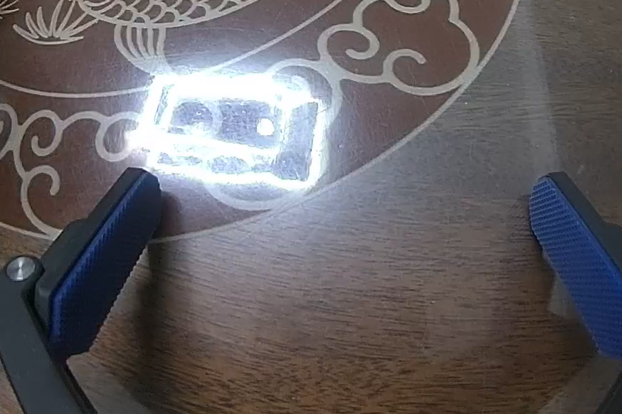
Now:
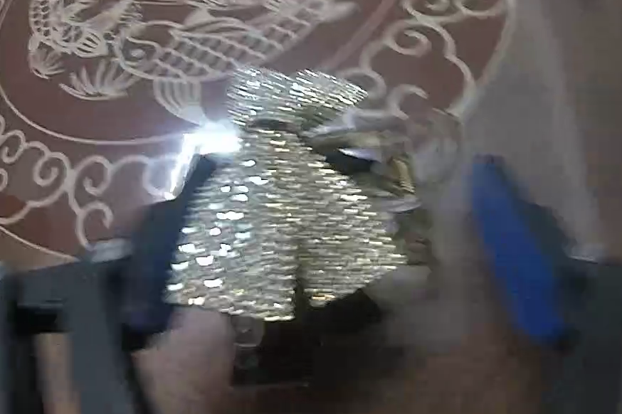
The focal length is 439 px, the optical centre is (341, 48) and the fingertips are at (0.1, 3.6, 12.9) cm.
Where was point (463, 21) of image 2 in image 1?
out of view
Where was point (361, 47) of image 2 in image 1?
[354, 1]
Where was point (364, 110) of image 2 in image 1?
[353, 74]
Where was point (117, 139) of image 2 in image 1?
[70, 91]
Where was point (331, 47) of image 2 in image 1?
out of view
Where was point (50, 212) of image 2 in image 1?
out of view
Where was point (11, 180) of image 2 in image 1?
out of view
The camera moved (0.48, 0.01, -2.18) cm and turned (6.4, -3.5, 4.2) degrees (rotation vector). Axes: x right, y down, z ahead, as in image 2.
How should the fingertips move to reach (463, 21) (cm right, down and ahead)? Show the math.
Same point in image 1: out of view, so can't triangulate
Depth by eye ≈ 17.6 cm
Right of the camera = (x - centre x) × depth / focal length = (463 - 341) × 17.6 / 439 = 4.9 cm
Down from the camera = (y - centre y) × depth / focal length = (21 - 48) × 17.6 / 439 = -1.1 cm
Offset = (right, down, depth) - fingertips = (4.9, -1.1, 17.6) - (0.1, 3.6, 12.9) = (4.8, -4.7, 4.7) cm
If I closed now, would that point be between the fingertips? no
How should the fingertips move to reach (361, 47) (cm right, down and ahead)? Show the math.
Same point in image 1: (354, 1)
Lens distortion: small
Without the rotation = (354, 1) rotated by (-6.4, 3.5, -4.2) degrees = (379, 48)
Parallax in x = 379 - 361 = 18 px
Pixels from centre = 379 - 341 = 38 px
Depth = (focal length × move right - pixels from centre × move ahead) / parallax = (439 × 0.48 - 38 × (-2.18)) / 18 = (210.72 - (-82.84)) / 18 = 293.56 / 18 = 16.3 cm
Right of the camera = (x - centre x) × depth / focal length = (361 - 341) × 16.3 / 439 = 0.7 cm
Down from the camera = (y - centre y) × depth / focal length = (47 - 48) × 16.3 / 439 = 0.0 cm
Offset = (right, down, depth) - fingertips = (0.7, 0.0, 16.3) - (0.1, 3.6, 12.9) = (0.6, -3.6, 3.4) cm
If I closed now, would that point be between the fingertips? no
